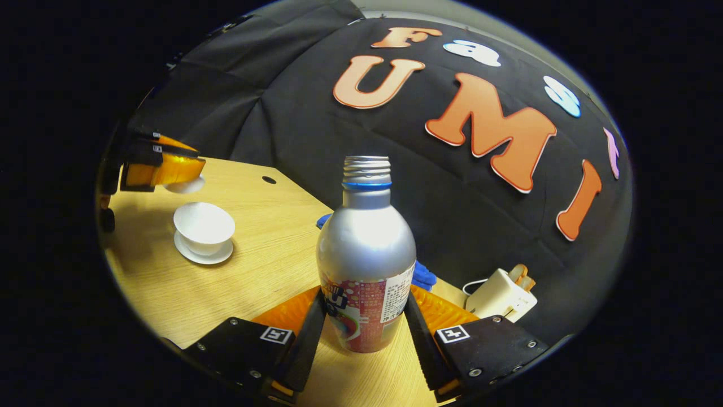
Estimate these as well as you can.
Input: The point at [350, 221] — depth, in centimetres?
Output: In camera coordinates, the point at [350, 221] has a depth of 8.9 centimetres.
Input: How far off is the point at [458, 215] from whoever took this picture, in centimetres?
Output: The depth of the point at [458, 215] is 39.2 centimetres.
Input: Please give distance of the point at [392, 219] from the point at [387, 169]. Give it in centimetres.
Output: Taking depth into account, the point at [392, 219] and the point at [387, 169] are 2.9 centimetres apart.
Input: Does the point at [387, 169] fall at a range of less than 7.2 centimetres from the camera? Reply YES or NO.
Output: NO
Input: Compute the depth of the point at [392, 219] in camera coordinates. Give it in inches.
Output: The camera is separated from the point at [392, 219] by 3.6 inches.
